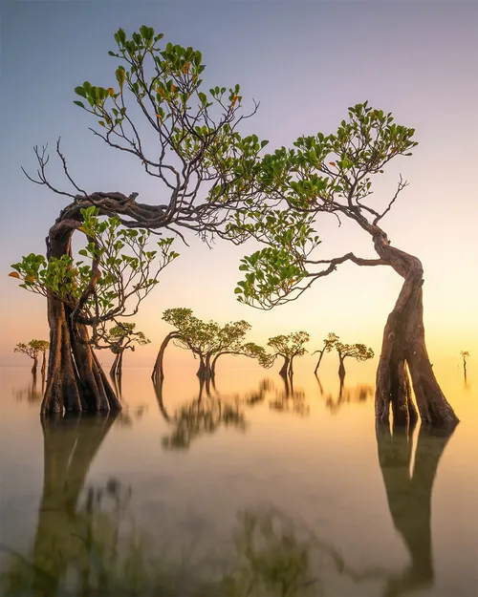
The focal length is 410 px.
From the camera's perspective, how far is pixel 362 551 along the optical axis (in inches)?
148

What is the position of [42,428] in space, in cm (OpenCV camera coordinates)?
(-522, 345, 1079)

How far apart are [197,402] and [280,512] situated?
1519 centimetres

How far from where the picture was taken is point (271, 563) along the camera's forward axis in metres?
3.53

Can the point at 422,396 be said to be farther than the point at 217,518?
Yes

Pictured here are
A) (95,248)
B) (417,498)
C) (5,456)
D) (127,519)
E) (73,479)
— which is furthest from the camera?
(95,248)

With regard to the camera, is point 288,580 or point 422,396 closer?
point 288,580

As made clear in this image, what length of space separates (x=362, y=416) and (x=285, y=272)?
270 inches

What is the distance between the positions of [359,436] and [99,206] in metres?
9.41

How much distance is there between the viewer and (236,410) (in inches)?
641

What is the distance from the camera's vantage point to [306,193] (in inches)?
438

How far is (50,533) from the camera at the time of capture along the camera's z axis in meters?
4.12

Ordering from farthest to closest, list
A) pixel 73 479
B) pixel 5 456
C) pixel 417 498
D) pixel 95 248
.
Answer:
pixel 95 248 → pixel 5 456 → pixel 73 479 → pixel 417 498

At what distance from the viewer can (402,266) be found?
11.2m

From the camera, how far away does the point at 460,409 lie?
610 inches

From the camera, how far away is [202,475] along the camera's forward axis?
260 inches

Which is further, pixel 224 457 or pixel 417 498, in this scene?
pixel 224 457

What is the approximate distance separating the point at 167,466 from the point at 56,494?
204 centimetres

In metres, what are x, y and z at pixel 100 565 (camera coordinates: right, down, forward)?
(-1.17, 2.28, 3.45)

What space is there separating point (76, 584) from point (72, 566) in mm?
327

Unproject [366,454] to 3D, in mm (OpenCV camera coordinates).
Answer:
(2578, 3147, 8203)

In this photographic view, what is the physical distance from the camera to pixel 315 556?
3664 mm

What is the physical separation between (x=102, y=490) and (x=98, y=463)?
71.0 inches
